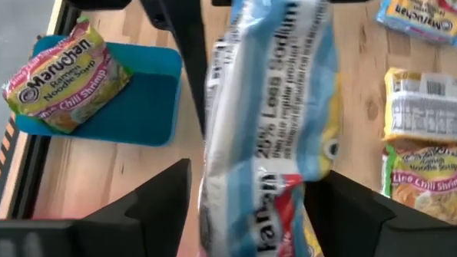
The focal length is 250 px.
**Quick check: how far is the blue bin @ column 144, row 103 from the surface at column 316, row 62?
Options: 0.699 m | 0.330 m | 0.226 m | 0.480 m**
0.330 m

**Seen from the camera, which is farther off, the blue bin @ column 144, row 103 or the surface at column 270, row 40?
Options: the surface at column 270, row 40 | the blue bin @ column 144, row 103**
the blue bin @ column 144, row 103

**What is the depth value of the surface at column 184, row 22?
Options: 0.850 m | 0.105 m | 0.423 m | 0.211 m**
0.105 m

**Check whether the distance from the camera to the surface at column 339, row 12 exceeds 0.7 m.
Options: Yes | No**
No

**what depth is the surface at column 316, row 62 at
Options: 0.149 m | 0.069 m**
0.069 m

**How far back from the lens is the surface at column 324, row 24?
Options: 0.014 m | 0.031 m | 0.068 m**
0.068 m

